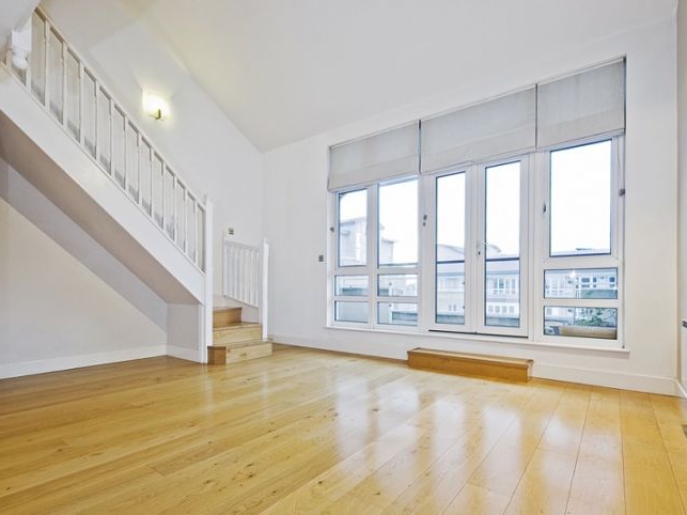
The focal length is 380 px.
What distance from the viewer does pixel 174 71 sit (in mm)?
5177

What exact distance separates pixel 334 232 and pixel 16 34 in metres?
3.67

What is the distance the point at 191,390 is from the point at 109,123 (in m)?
2.64

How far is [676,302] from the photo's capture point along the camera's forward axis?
9.54 ft

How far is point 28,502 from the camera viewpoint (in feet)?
5.08

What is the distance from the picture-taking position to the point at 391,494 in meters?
1.59

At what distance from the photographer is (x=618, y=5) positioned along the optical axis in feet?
9.94

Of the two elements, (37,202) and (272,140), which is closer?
(37,202)

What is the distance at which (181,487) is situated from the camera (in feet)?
5.42

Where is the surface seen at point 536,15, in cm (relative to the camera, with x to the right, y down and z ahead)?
(168, -210, 327)

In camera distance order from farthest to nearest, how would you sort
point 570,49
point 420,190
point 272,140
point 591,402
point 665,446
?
point 272,140
point 420,190
point 570,49
point 591,402
point 665,446

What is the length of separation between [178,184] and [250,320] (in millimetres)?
1944

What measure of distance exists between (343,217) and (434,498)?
4.07m

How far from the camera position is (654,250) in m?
3.01

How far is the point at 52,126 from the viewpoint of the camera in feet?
10.6

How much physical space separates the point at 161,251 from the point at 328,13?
2.95 meters

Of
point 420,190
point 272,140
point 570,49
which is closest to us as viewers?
point 570,49

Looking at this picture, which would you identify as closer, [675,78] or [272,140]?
[675,78]

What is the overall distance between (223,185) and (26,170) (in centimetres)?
231

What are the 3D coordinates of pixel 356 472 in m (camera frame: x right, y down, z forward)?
(0.06, 1.00, 1.77)

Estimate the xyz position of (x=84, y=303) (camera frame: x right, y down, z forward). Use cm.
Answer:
(-276, 50, 416)

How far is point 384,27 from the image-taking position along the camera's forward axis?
12.4ft
